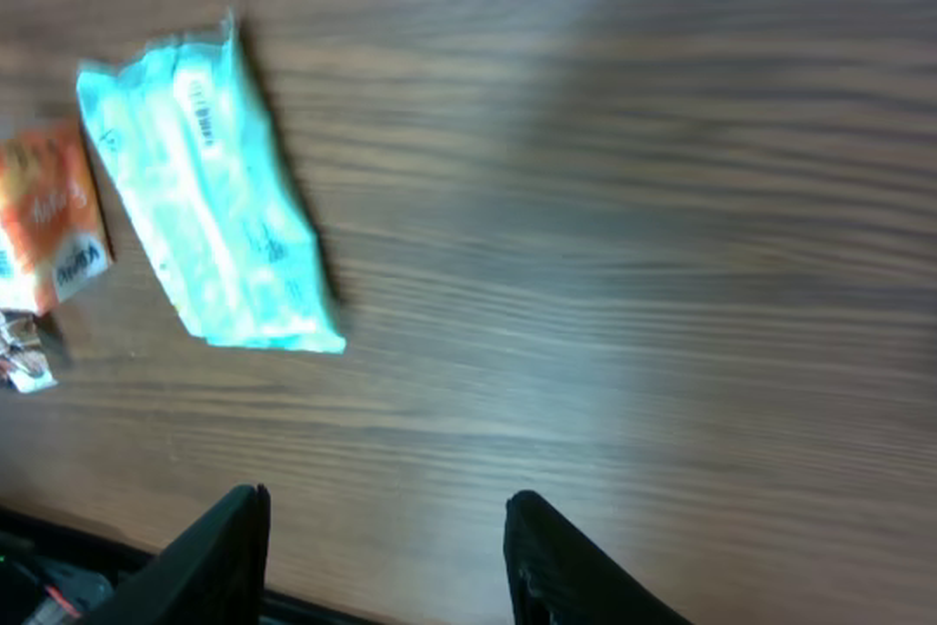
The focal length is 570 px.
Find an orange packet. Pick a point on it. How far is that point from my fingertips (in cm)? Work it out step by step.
Where the fingertips would meet: at (389, 517), depth ≈ 9.5 cm
Orange packet: at (16, 172), depth ≈ 21.8 cm
Ahead = object depth − fingertip depth = 21.8 − 9.5 = 12.3 cm
Right of the fingertips ≈ -14.6 cm
Down from the fingertips ≈ -8.9 cm
Distance = √(ahead² + right² + down²) = √(12.3² + (-14.6)² + (-8.9)²) = 21.1 cm
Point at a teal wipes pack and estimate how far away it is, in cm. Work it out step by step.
Location: (177, 124)
Opposite edges: (149, 48), (264, 348)
Span in the image = √((264 − 149)² + (348 − 48)²) = 321 px
True span ≈ 12.6 cm
Distance = focal length × true span ÷ span in the image = 570 × 12.6 ÷ 321 = 22.4 cm
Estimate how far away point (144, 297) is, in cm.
29.1
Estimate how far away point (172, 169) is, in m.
0.217
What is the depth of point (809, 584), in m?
0.250
